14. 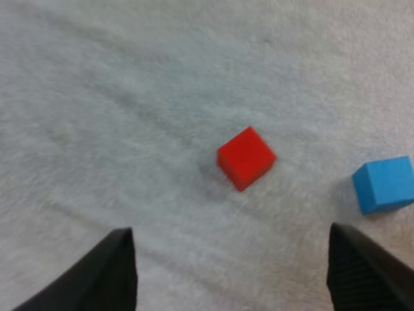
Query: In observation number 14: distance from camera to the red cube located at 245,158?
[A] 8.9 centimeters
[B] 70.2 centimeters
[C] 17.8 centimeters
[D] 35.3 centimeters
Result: D
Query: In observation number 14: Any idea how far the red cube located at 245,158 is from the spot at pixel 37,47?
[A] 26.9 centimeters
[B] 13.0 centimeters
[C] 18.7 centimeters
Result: A
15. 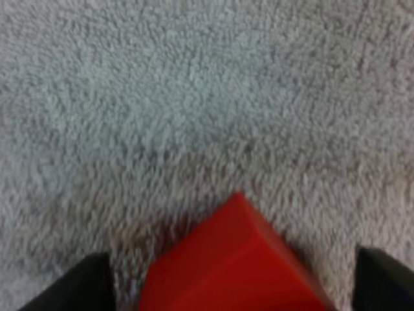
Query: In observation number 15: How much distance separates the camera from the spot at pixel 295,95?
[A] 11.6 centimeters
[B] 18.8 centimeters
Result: A
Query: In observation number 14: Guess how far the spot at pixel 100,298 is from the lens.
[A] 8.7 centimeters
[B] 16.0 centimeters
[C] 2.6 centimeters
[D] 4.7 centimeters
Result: A
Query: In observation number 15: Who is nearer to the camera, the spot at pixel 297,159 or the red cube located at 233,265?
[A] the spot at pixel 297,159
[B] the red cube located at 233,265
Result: B
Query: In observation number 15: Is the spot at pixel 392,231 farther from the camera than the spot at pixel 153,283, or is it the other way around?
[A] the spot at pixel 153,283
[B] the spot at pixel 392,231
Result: B
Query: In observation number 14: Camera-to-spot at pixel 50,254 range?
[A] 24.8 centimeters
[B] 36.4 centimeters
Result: B
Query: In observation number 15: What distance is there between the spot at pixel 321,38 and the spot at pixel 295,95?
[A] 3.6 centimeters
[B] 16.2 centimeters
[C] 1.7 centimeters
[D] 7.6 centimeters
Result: C
